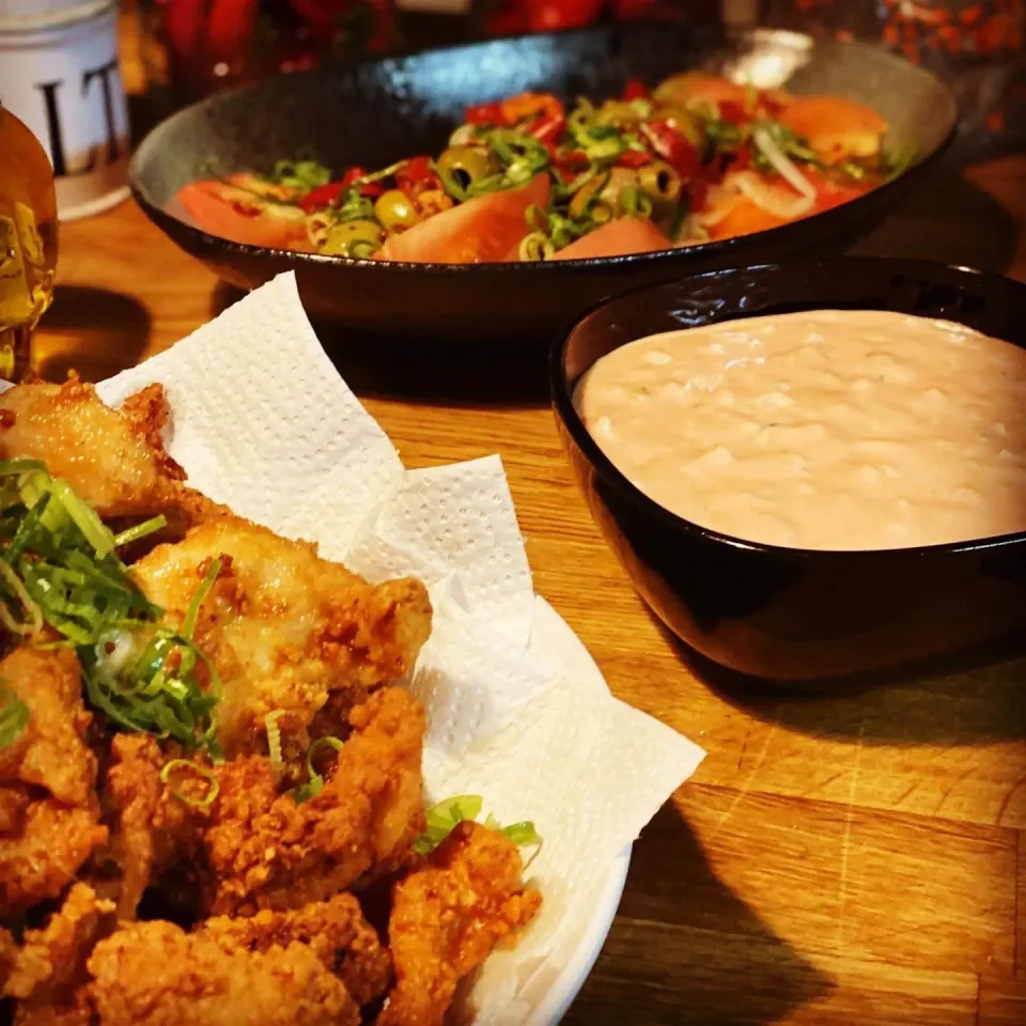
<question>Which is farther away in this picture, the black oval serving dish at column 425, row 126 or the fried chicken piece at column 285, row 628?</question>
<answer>The black oval serving dish.</answer>
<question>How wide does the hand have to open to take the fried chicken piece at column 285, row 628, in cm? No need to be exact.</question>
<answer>5 centimetres.</answer>
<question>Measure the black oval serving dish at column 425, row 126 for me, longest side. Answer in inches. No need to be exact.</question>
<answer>12 inches.</answer>
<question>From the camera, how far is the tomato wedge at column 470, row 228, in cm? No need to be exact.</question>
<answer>59 centimetres.</answer>
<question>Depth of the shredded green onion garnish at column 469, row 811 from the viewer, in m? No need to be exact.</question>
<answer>0.41 metres.</answer>
